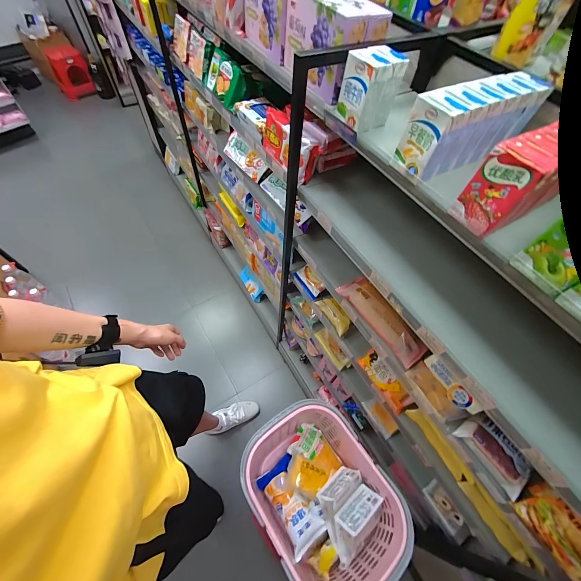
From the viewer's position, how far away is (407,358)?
639 mm

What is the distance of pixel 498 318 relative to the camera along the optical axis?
577 mm

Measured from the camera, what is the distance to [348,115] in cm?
52.2

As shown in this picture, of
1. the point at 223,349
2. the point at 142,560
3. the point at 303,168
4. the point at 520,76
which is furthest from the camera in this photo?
the point at 223,349

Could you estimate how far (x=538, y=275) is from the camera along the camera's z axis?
1.175 feet

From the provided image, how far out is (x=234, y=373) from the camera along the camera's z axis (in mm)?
2323

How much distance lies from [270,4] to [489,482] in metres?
1.092

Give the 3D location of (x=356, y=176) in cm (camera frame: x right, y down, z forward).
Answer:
(17.6, -30.3, 74.3)

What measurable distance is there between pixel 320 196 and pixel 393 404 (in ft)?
1.952

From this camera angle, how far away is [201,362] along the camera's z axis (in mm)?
2409

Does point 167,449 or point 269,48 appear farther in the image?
point 269,48

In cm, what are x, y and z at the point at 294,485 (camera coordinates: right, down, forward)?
(1.2, 54.4, 78.0)

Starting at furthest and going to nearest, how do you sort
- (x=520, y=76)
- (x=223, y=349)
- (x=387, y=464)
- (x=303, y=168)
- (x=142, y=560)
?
(x=223, y=349), (x=387, y=464), (x=303, y=168), (x=520, y=76), (x=142, y=560)

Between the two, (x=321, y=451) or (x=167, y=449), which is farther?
(x=321, y=451)

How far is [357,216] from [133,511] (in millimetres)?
697

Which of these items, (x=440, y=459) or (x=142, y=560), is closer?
(x=142, y=560)

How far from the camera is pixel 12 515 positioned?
0.204m

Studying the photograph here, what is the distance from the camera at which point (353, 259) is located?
625 millimetres

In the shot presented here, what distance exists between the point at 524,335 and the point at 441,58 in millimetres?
615

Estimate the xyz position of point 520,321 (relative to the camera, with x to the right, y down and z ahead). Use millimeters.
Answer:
(452, 62, 552)

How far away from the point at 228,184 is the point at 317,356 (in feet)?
2.781

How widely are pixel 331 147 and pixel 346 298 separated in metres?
0.375

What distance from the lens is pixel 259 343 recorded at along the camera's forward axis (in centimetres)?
239.7
